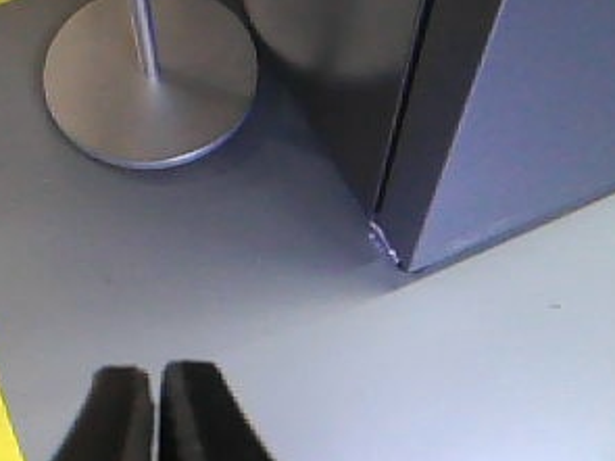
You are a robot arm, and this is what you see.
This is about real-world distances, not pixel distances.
The distance of pixel (474, 253) from pixel (21, 247) is about 519 millimetres.
Of pixel (474, 140) and pixel (115, 117), the one in front from the camera's view is pixel (474, 140).
Pixel (5, 44) and pixel (449, 370) sit about 681 millimetres from each other.
Pixel (5, 44) sits 1288 millimetres from the camera.
Looking through the camera, pixel (449, 370) is about 1139 millimetres away.
In this image, the depth of pixel (474, 253) is roughly 1205 millimetres.
Pixel (320, 13) has a depth from the camera of 1040 millimetres.
The distance between the lens and pixel (21, 247) is 1174 millimetres.
